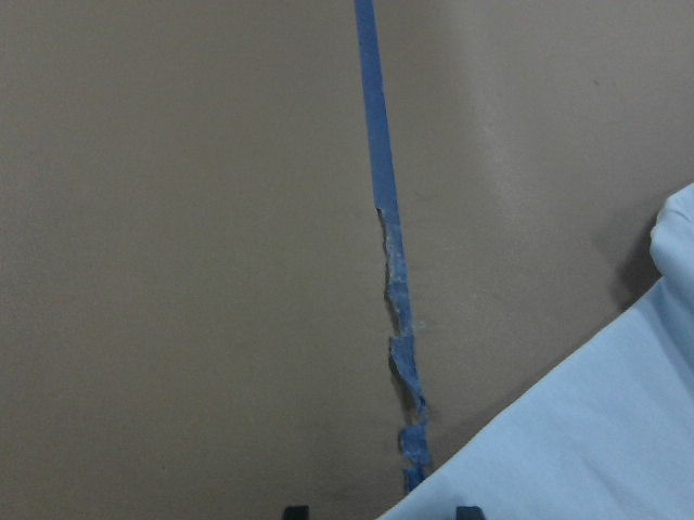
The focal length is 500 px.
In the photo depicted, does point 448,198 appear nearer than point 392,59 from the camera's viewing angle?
Yes

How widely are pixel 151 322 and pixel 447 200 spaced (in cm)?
12.9

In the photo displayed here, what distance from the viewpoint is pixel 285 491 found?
15.8 cm

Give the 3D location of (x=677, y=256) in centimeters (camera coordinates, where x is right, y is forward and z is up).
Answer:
(13.3, 20.4, 0.3)

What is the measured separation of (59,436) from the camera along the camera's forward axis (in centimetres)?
15.9

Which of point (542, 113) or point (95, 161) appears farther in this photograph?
point (542, 113)

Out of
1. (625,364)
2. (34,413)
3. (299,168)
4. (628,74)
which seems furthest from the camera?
(628,74)

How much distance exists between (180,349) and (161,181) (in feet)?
0.24

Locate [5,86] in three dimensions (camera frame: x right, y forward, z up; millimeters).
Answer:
(-152, 222, 79)

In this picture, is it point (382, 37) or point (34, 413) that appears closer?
point (34, 413)

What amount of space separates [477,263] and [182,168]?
12.9 centimetres

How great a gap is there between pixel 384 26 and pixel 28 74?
0.571ft

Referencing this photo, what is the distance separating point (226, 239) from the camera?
198 mm

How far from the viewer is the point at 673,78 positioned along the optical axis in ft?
0.91

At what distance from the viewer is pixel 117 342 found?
174mm

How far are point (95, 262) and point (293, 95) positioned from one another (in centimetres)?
11.6

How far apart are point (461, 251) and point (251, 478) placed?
0.12 meters

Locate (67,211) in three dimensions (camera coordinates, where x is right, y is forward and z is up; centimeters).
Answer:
(-10.9, 19.6, 2.0)

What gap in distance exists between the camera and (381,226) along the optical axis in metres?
0.21

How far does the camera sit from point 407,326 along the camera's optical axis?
18.9 centimetres

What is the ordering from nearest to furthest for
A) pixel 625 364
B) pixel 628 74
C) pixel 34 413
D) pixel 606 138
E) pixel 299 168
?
pixel 34 413 < pixel 625 364 < pixel 299 168 < pixel 606 138 < pixel 628 74

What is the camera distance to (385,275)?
0.651 ft

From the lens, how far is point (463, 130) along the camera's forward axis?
24.0 cm
